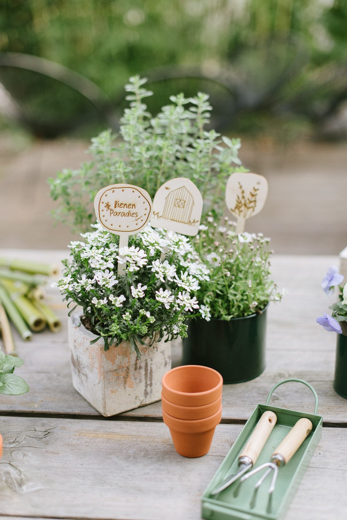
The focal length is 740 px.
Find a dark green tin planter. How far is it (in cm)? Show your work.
Pixel: (228, 346)
Endpoints: (183, 346), (264, 347)
Size in the image = √((264 − 183)² + (347 − 346)²) = 81 px
True size ≈ 9.8 cm
Distance from the camera = focal length × true size / size in the image = 740 × 9.8 / 81 = 89.5 cm
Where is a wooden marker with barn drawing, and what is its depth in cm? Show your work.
Pixel: (178, 207)
Endpoints: (177, 177), (178, 232)
Size in the image = √((178 − 177)² + (232 − 177)²) = 55 px
True size ≈ 6.4 cm
Distance from the camera = focal length × true size / size in the image = 740 × 6.4 / 55 = 86.1 cm
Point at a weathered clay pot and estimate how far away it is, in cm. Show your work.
Pixel: (116, 371)
Endpoints: (71, 355), (160, 387)
Size in the image = √((160 − 71)² + (387 − 355)²) = 95 px
True size ≈ 10.9 cm
Distance from the camera = focal length × true size / size in the image = 740 × 10.9 / 95 = 84.9 cm
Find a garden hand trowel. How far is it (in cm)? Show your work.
Pixel: (251, 448)
Endpoints: (216, 493), (274, 413)
Size in the image = √((274 − 216)² + (493 − 413)²) = 99 px
True size ≈ 10.2 cm
Distance from the camera = focal length × true size / size in the image = 740 × 10.2 / 99 = 76.2 cm
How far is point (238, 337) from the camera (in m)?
0.899
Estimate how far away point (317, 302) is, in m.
1.158
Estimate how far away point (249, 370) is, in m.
0.922
